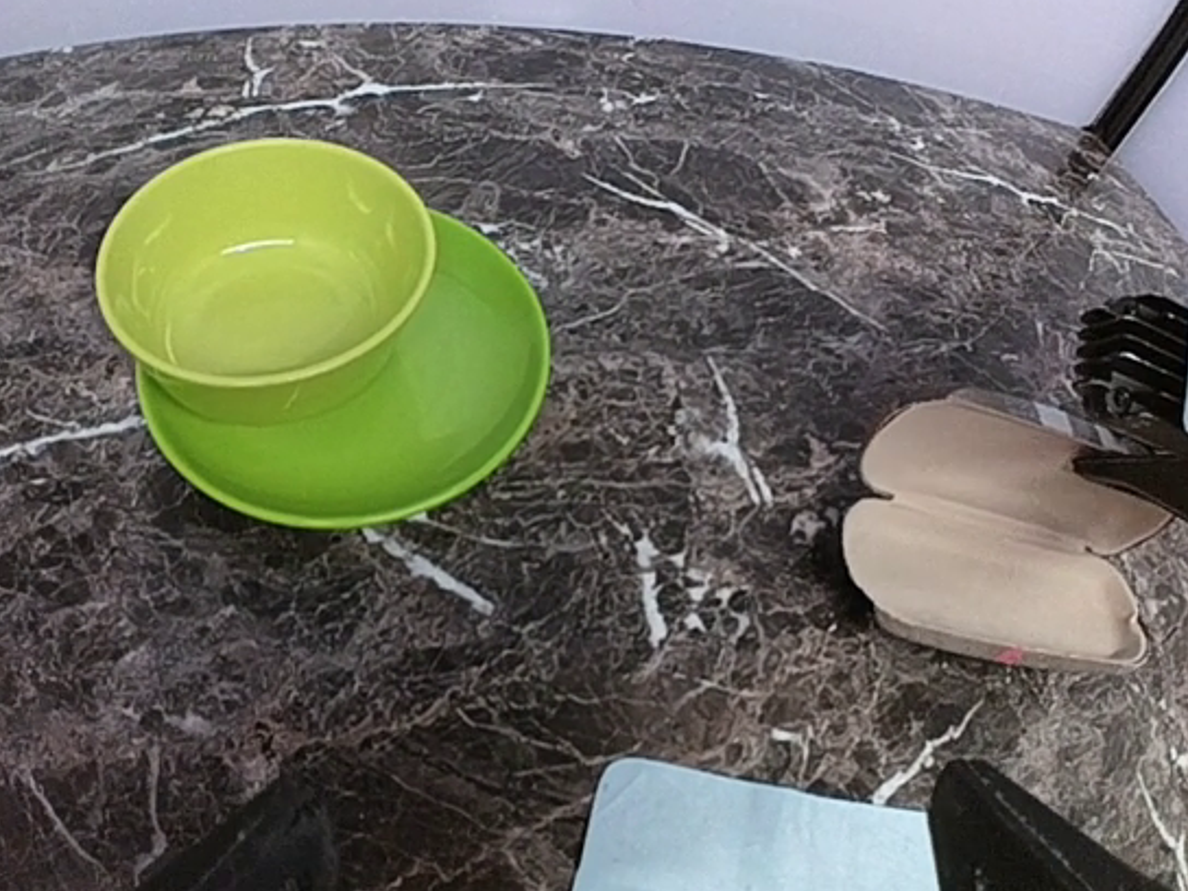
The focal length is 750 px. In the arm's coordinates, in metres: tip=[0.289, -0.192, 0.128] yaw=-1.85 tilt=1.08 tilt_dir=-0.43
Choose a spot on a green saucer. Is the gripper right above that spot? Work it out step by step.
Green saucer: pixel (450, 407)
Going straight down, the gripper lands at: (518, 862)
Error right in the picture ≈ -0.034 m
Error up in the picture ≈ 0.148 m
Picture right, in the arm's axes = (cos(yaw), sin(yaw)) = (cos(-1.85), sin(-1.85)) = (-0.276, -0.961)
Picture up, in the arm's axes = (-sin(yaw), cos(yaw)) = (0.961, -0.276)
Move = error right * picture right + error up * picture up = -0.034 * (-0.276, -0.961) + 0.148 * (0.961, -0.276) = (0.152, -0.008) m
New position = tip + move = (0.289, -0.192) + (0.152, -0.008) = (0.441, -0.200) m
Distance to move = sqrt(0.152^2 + (-0.008)^2) = 0.152 m
Lined up (within 0.02 m)? 0.152 >= 0.02, so no
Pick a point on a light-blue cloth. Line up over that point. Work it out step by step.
Light-blue cloth: pixel (697, 857)
Going straight down, the gripper lands at: (518, 862)
Error right in the picture ≈ 0.053 m
Error up in the picture ≈ 0.003 m
Picture right, in the arm's axes = (cos(yaw), sin(yaw)) = (cos(-1.85), sin(-1.85)) = (-0.276, -0.961)
Picture up, in the arm's axes = (-sin(yaw), cos(yaw)) = (0.961, -0.276)
Move = error right * picture right + error up * picture up = 0.053 * (-0.276, -0.961) + 0.003 * (0.961, -0.276) = (-0.012, -0.052) m
New position = tip + move = (0.289, -0.192) + (-0.012, -0.052) = (0.277, -0.244) m
Distance to move = sqrt((-0.012)^2 + (-0.052)^2) = 0.053 m
Lined up before moving (within 0.02 m)? 0.053 >= 0.02, so no
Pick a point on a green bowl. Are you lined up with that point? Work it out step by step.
Green bowl: pixel (260, 276)
Going straight down, the gripper lands at: (518, 862)
Error right in the picture ≈ -0.115 m
Error up in the picture ≈ 0.186 m
Picture right, in the arm's axes = (cos(yaw), sin(yaw)) = (cos(-1.85), sin(-1.85)) = (-0.276, -0.961)
Picture up, in the arm's axes = (-sin(yaw), cos(yaw)) = (0.961, -0.276)
Move = error right * picture right + error up * picture up = -0.115 * (-0.276, -0.961) + 0.186 * (0.961, -0.276) = (0.210, 0.059) m
New position = tip + move = (0.289, -0.192) + (0.210, 0.059) = (0.499, -0.133) m
Distance to move = sqrt(0.210^2 + 0.059^2) = 0.218 m
Lined up (within 0.02 m)? 0.218 >= 0.02, so no
